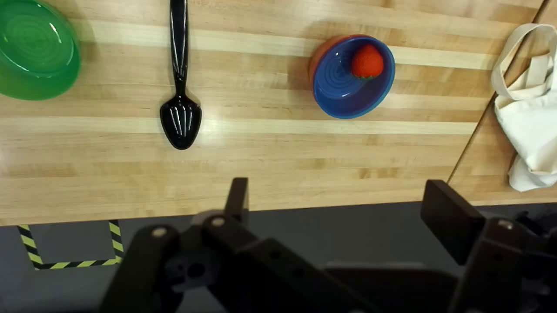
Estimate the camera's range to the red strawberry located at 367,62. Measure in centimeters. Depth: 43.4 cm.
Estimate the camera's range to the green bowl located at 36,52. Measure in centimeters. Depth: 38.5 cm.
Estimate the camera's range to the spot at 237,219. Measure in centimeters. Depth: 12.3 cm.
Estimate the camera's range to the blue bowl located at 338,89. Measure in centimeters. Depth: 49.2 cm.
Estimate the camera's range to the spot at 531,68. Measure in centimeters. Depth: 55.5 cm.
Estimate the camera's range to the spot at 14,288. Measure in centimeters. Depth: 169.3 cm.
